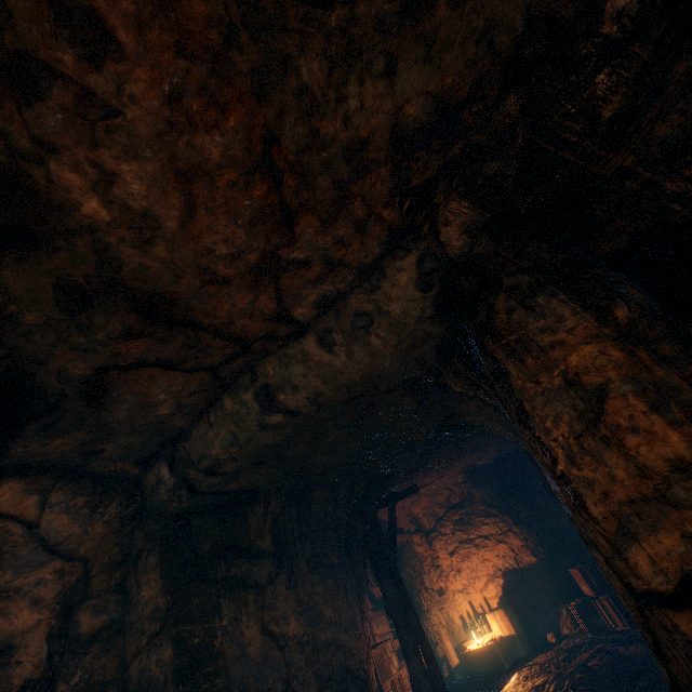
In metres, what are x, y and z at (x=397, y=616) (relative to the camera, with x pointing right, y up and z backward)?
(1.06, -5.61, -7.16)

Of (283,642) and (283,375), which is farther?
(283,642)

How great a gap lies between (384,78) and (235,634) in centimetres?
694

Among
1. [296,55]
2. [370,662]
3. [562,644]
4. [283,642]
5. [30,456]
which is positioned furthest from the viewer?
[562,644]

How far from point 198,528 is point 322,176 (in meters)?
5.59

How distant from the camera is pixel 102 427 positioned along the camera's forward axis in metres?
4.46

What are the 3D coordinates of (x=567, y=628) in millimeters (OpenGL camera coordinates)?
(5727, -7323, -8961)

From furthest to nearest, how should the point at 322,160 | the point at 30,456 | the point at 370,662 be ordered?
the point at 370,662, the point at 30,456, the point at 322,160

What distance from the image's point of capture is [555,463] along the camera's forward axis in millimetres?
2779

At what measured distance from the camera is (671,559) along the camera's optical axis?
211 cm

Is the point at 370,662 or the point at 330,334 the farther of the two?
the point at 370,662

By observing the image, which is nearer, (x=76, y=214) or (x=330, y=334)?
(x=76, y=214)

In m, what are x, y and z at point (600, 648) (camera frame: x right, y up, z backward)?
(5.05, -5.99, -6.86)

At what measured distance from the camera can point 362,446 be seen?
20.3ft

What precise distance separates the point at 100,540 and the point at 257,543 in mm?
2344

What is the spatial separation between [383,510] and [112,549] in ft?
25.9

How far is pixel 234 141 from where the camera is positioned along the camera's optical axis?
265cm

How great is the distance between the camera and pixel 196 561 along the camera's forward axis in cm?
537

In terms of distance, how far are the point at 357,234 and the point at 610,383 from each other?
256cm

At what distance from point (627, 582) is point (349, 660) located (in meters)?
5.79

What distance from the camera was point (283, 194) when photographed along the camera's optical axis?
3.09 metres

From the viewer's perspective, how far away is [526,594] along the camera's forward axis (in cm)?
1004

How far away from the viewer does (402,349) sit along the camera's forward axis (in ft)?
14.0
